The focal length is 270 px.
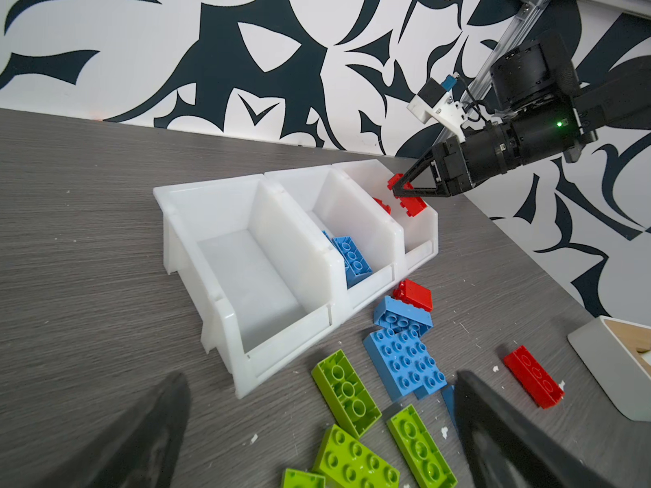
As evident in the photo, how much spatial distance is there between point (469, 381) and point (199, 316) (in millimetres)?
250

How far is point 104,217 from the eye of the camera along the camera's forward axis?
0.988 ft

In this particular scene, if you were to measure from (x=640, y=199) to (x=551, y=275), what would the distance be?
221mm

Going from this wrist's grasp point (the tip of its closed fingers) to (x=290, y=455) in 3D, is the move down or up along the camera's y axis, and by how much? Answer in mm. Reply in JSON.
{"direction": "down", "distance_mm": 112}

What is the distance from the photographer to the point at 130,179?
354 millimetres

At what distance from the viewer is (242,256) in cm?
33.7

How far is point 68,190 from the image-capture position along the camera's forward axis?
30.7cm

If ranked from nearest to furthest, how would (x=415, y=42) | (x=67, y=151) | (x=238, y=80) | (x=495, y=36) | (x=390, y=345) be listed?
(x=390, y=345)
(x=67, y=151)
(x=238, y=80)
(x=415, y=42)
(x=495, y=36)

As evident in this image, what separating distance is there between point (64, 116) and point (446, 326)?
2.051 ft

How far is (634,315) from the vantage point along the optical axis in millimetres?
598

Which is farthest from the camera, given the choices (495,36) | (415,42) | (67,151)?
(495,36)

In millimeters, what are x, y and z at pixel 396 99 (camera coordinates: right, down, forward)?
(180, -345, 690)

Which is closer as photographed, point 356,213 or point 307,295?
point 307,295

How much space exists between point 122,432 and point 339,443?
0.20 meters

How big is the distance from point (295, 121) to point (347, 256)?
0.36 m

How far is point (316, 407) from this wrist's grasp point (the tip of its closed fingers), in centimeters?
18.6

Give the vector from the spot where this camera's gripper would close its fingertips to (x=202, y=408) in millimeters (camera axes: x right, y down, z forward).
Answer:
(-96, 76, 126)

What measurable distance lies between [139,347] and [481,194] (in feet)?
2.88

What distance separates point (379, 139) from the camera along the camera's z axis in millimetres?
750

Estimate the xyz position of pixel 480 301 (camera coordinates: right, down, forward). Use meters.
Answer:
(0.258, 0.088, 0.468)

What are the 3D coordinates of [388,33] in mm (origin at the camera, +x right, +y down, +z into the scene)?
(133, -419, 569)

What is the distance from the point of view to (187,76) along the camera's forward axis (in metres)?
0.45

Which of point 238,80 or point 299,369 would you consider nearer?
point 299,369

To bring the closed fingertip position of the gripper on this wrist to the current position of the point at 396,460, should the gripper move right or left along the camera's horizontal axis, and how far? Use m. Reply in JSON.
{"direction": "right", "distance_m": 0.068}

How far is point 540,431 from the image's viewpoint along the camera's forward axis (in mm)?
71

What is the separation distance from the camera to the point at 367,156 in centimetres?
73.9

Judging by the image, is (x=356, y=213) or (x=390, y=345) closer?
(x=390, y=345)
